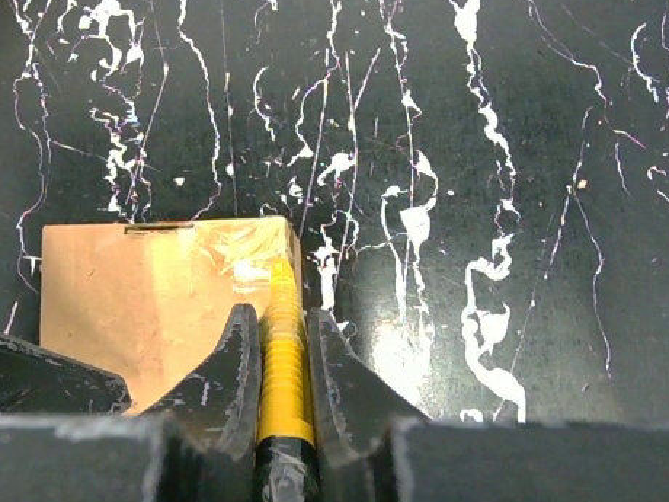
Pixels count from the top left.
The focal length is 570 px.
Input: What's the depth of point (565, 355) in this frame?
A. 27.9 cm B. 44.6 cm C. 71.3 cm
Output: A
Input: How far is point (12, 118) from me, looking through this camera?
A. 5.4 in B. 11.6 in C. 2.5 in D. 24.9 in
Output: B
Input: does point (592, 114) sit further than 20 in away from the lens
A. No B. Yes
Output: A
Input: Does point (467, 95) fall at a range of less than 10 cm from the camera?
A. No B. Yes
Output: A
